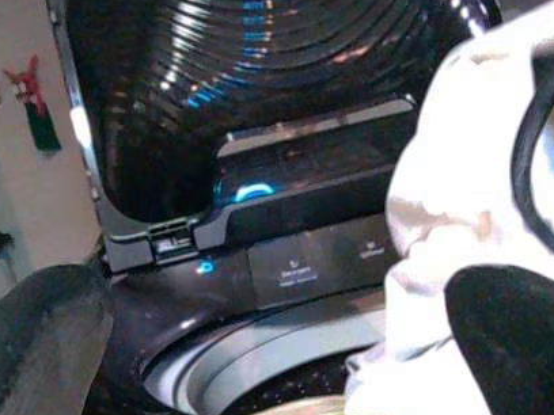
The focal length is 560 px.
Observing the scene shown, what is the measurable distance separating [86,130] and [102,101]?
1.44 inches

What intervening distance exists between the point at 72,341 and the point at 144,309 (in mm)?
491

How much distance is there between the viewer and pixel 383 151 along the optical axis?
619 millimetres

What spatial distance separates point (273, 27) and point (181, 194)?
20.1 centimetres

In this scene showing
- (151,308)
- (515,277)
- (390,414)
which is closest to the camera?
(515,277)

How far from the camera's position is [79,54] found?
0.588 meters

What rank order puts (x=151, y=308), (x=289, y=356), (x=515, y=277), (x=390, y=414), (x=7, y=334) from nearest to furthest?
1. (x=7, y=334)
2. (x=515, y=277)
3. (x=390, y=414)
4. (x=151, y=308)
5. (x=289, y=356)

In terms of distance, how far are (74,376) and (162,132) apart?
0.508m

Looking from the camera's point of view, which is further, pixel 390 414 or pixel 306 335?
pixel 306 335

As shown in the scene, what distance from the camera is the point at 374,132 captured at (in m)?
0.612

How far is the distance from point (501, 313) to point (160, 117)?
0.519m

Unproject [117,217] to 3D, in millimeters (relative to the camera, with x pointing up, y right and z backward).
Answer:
(-11, -172, -582)

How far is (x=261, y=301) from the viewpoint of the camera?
24.31 inches

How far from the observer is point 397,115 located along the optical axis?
64.0 cm

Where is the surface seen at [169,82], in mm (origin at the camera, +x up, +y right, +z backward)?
(131, -113, -573)

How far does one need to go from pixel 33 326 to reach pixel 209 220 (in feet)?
1.736

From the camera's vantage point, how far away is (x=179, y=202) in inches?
23.18

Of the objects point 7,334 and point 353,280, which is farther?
point 353,280

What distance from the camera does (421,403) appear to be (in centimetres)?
23.4

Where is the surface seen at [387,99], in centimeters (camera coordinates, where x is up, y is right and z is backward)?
(11.3, 11.6, -59.5)

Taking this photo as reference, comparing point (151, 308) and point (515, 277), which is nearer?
point (515, 277)

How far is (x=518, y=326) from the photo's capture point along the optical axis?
0.271ft

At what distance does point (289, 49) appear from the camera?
1.919ft
